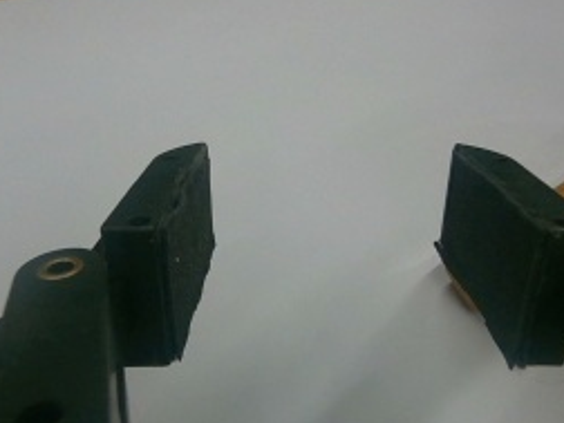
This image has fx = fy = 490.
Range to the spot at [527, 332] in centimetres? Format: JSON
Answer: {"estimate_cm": 8.0}
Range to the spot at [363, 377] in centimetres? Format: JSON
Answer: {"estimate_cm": 15.8}
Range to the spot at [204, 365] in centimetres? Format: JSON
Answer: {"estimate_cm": 15.7}
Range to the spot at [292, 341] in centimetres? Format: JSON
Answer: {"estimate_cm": 16.6}
